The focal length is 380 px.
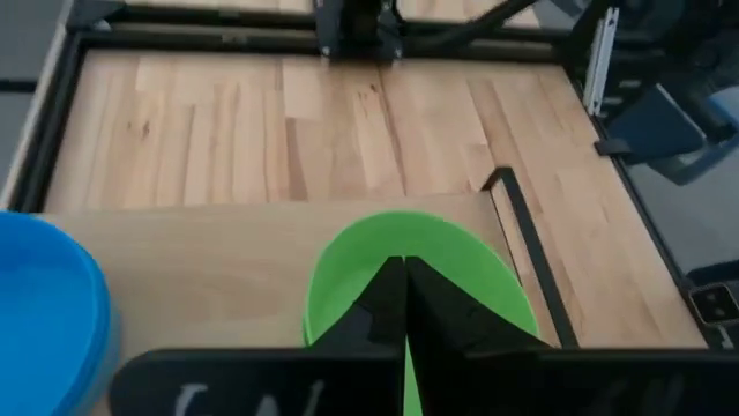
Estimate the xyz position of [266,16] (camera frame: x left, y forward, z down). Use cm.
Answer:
(15.8, 55.1, -28.9)

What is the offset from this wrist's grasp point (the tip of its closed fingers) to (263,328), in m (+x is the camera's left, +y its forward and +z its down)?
(0.076, 0.116, 0.052)

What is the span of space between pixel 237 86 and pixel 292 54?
0.327ft

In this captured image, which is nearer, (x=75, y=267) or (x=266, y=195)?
(x=75, y=267)

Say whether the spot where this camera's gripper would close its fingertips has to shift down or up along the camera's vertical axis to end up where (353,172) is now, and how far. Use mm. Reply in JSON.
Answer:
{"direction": "up", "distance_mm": 67}

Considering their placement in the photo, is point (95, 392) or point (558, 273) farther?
point (558, 273)

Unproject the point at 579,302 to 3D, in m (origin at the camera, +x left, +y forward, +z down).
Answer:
(-0.243, 0.436, 0.106)

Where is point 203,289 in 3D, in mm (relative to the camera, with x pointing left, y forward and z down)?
(104, 229, 48)

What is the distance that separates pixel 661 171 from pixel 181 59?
2.634 feet

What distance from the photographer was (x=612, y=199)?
20.55 inches

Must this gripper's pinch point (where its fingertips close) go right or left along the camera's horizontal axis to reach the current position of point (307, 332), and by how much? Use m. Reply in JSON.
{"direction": "left", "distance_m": 0.041}

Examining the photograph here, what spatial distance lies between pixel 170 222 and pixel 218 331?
8.0cm

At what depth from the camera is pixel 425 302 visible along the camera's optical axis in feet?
0.258

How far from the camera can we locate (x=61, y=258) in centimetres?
19.3

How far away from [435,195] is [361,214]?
6.2cm

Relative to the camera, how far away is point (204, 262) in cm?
23.7

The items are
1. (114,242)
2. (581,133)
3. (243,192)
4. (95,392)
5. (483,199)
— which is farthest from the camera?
(581,133)

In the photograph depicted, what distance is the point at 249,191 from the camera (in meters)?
0.426

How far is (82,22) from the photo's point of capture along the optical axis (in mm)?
475

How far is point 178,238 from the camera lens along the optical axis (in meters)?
0.241

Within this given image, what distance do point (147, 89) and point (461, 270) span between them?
457 millimetres

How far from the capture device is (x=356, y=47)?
53.7cm

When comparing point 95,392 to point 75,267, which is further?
point 75,267

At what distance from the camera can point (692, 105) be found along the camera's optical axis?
2.574 ft

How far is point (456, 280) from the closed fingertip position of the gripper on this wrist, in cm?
12.2

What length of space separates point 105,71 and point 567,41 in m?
0.685

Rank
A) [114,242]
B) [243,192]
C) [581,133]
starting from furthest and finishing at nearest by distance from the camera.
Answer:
[581,133] → [243,192] → [114,242]
